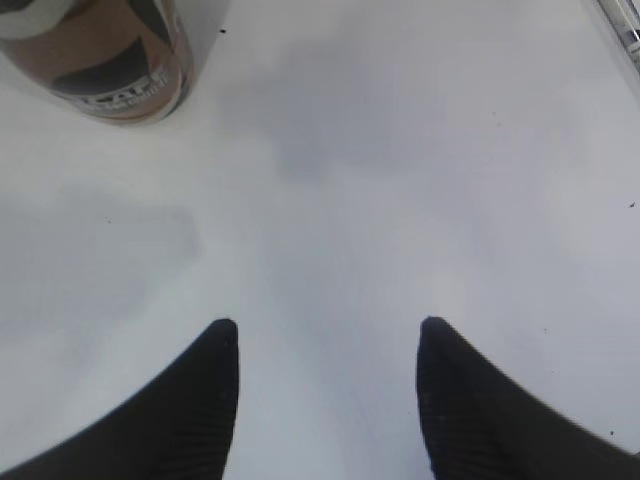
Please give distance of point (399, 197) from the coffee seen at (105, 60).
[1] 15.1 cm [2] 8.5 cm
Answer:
[1]
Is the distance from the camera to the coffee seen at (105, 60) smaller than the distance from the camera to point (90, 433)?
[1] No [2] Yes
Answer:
[1]
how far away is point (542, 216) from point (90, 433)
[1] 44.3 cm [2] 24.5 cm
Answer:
[2]
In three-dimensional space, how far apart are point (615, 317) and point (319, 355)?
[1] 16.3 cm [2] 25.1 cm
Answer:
[1]
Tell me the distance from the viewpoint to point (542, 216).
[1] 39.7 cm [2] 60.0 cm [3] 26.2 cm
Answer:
[3]
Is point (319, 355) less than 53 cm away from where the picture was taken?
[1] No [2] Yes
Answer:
[2]
